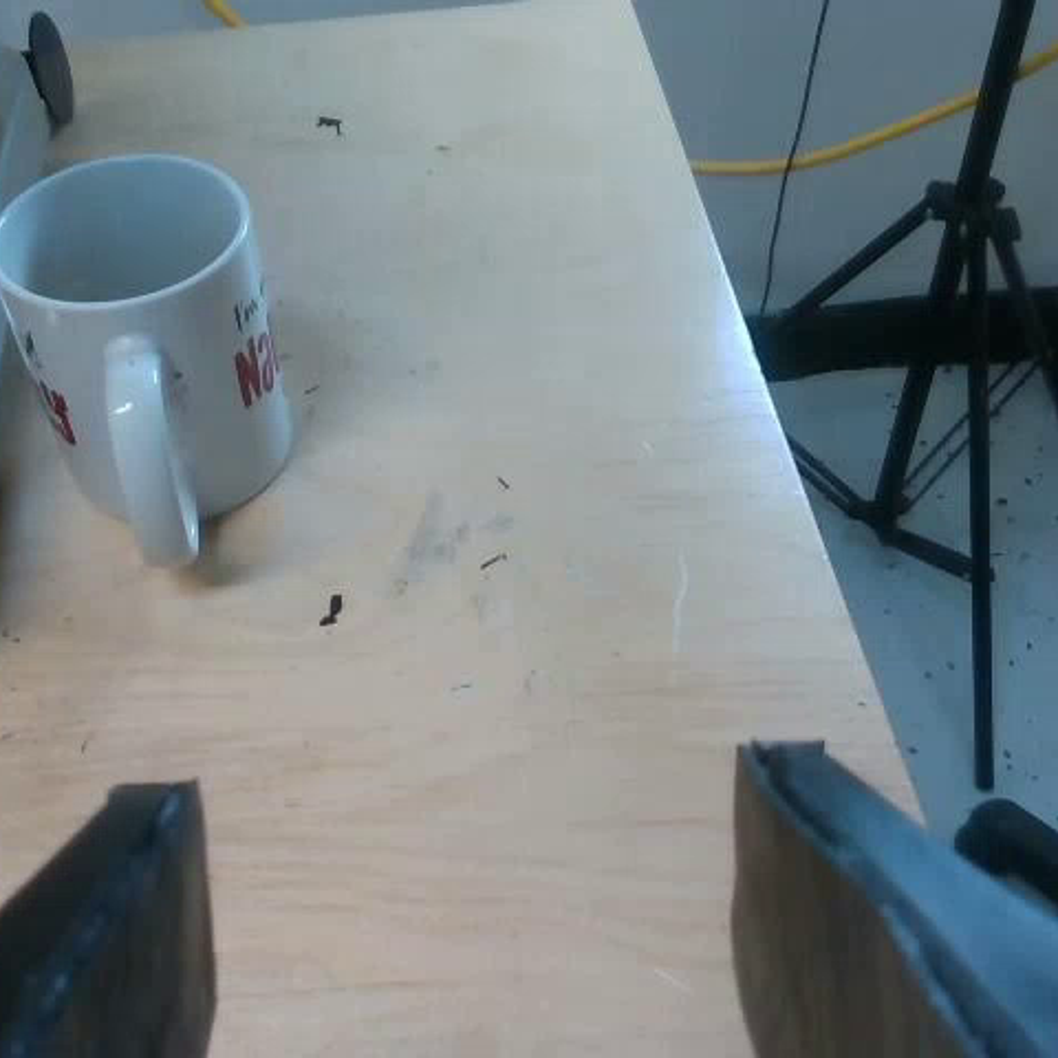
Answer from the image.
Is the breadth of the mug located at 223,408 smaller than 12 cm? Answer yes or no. yes
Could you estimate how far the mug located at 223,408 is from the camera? 43.7 cm
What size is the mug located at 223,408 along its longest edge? 14.0 cm
